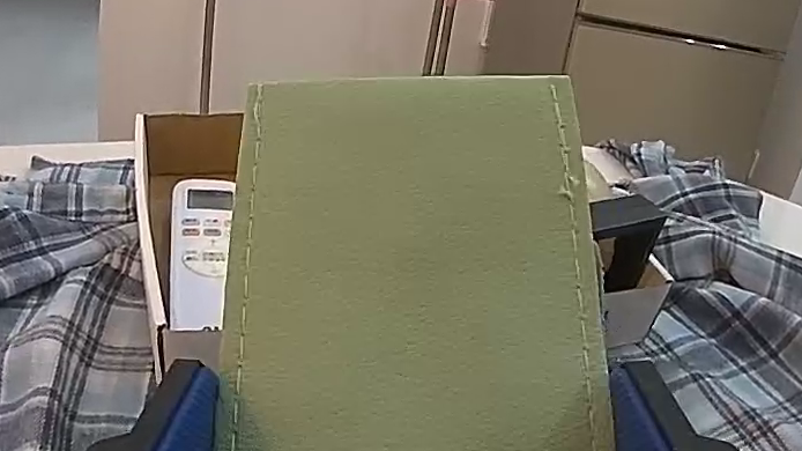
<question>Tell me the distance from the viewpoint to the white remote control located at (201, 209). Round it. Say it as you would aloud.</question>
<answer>Thirty-five centimetres</answer>
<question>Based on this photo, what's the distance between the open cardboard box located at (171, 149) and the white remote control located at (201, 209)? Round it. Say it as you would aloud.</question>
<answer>Six centimetres</answer>
